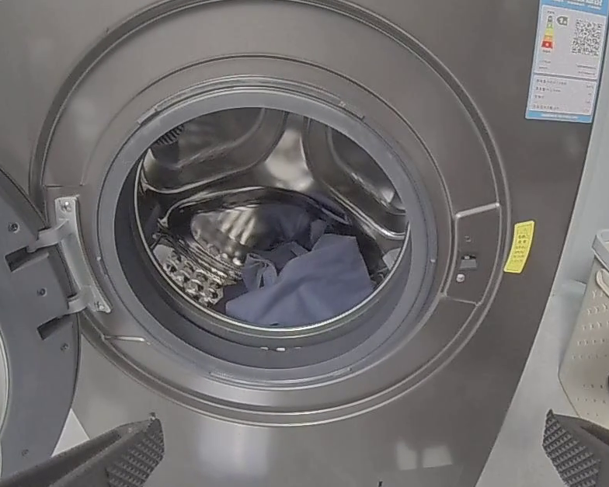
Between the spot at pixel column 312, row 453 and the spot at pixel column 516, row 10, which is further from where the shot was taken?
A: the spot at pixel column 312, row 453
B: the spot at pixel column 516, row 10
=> A
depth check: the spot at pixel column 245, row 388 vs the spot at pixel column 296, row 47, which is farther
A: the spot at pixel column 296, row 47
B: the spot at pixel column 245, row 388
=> B
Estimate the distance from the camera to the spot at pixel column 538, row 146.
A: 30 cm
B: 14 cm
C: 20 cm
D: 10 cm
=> A
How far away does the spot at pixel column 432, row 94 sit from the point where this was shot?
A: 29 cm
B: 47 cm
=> A
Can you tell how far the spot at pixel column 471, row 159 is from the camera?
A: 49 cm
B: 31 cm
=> B
